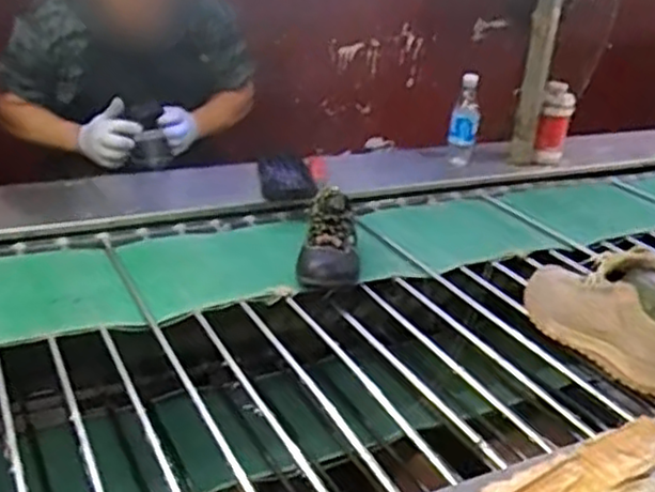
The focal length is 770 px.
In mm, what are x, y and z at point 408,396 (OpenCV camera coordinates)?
(152, 281, 1431)

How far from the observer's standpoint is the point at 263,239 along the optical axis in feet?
4.59

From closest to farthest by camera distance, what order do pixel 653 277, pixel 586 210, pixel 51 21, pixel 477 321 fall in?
pixel 653 277, pixel 51 21, pixel 477 321, pixel 586 210

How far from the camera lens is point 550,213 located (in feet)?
5.81

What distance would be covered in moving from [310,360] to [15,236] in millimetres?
633

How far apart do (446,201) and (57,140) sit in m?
0.89

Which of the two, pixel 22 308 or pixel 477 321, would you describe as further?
pixel 477 321

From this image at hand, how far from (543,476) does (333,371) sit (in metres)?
0.79

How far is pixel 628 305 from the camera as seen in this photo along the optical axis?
3.398ft

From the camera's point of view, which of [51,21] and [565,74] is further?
[565,74]

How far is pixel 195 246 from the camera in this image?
1351mm

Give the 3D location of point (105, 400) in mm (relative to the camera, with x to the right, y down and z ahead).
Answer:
(-419, 291, 1444)

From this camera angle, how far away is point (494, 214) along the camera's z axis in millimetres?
1711

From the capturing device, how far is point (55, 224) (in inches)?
48.52

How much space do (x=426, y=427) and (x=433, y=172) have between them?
1.930ft

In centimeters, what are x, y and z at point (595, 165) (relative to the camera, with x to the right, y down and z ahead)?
(67.0, -20.2, 191.2)

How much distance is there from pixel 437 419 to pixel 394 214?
42.6 cm

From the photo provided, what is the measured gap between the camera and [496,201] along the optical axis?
1735 millimetres

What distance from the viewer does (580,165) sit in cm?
192.3

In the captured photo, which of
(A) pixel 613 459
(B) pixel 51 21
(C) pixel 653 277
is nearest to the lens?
(A) pixel 613 459

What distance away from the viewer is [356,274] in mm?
1235

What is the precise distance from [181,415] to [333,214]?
1.667 feet
